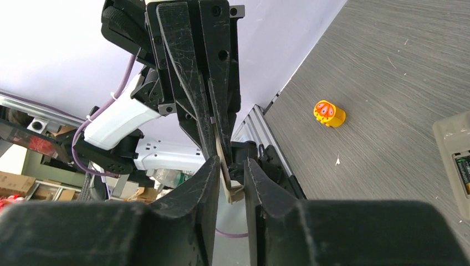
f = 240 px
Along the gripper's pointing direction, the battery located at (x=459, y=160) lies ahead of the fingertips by 7.7 centimeters.
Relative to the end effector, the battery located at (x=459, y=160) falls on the right.
